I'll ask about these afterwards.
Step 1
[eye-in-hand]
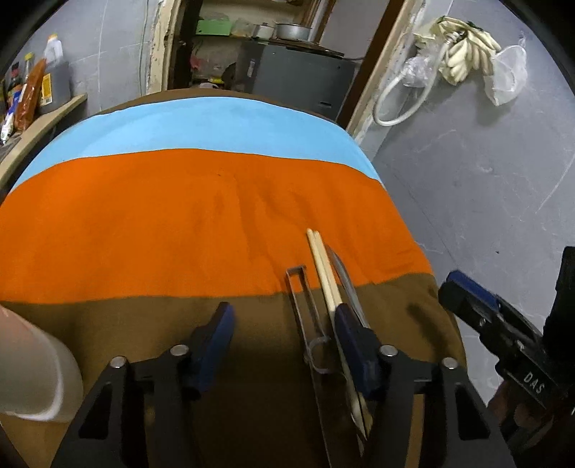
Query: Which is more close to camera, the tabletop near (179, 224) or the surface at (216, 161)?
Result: The tabletop near (179, 224)
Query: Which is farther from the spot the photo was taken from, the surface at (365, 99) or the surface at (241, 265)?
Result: The surface at (365, 99)
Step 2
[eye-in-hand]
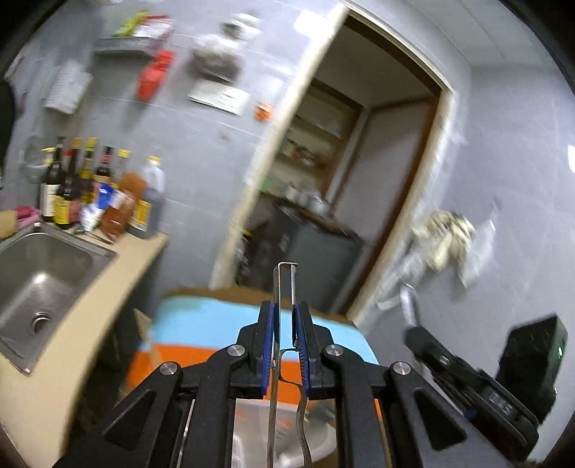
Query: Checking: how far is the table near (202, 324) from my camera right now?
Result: 396 millimeters
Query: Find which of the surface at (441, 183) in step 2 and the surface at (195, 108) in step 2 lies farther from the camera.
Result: The surface at (441, 183) in step 2
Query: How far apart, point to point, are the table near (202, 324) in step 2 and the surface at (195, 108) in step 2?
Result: 636 millimeters
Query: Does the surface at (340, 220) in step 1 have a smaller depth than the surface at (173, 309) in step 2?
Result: Yes
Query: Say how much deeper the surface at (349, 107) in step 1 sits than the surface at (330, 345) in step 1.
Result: 594 millimeters
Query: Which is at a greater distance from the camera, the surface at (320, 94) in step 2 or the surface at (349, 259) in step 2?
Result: The surface at (320, 94) in step 2
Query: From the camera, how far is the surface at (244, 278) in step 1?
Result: 135 millimeters
